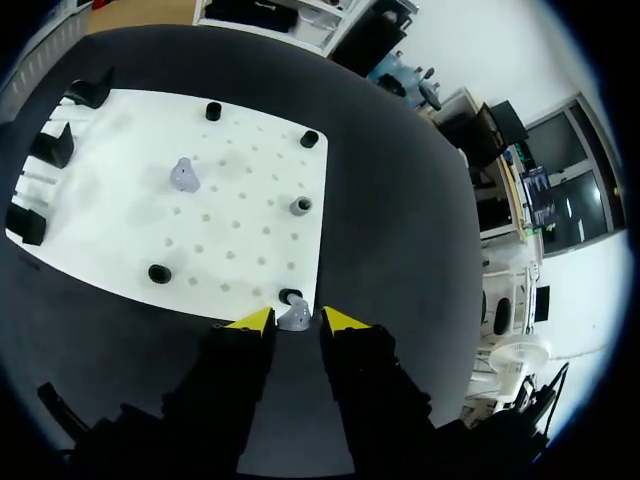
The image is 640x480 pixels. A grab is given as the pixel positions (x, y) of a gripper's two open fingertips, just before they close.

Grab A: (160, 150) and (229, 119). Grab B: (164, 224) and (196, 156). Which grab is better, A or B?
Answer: B

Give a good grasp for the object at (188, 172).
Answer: [[161, 207], [209, 177]]

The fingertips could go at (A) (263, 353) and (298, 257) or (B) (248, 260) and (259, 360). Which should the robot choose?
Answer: A

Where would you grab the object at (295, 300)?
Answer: [[272, 356], [294, 255]]

